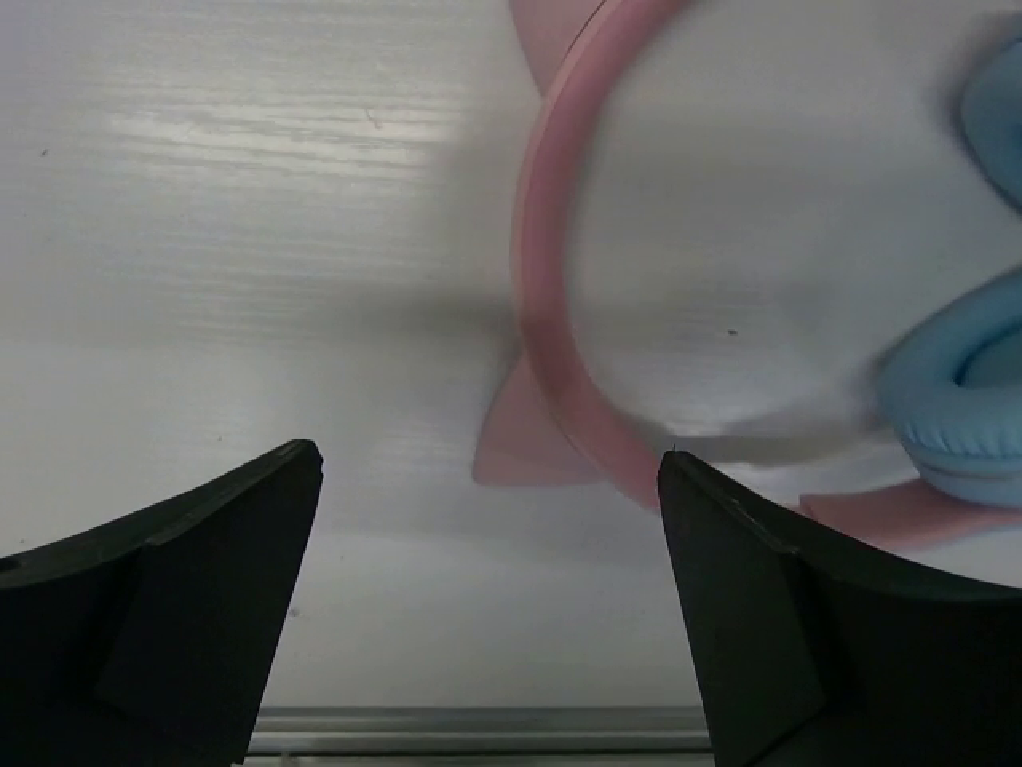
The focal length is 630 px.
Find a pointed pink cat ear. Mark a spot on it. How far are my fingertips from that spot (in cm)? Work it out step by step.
Where the fingertips would meet: pixel (485, 459), depth ≈ 14.9 cm
Pointed pink cat ear: pixel (522, 448), depth ≈ 21.6 cm
Ahead = object depth - fingertip depth = 21.6 - 14.9 = 6.7 cm
Right of the fingertips ≈ 1.0 cm
Down from the fingertips ≈ 0.4 cm
Total distance = √(ahead² + right² + down²) = √(6.7² + 1.0² + 0.4²) = 6.8 cm
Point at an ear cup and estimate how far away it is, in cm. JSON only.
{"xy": [949, 390], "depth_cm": 17.1}
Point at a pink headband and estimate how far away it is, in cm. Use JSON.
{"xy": [551, 432], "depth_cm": 21.5}
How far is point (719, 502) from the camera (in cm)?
10.5
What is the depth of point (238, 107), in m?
0.177
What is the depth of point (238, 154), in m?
0.180
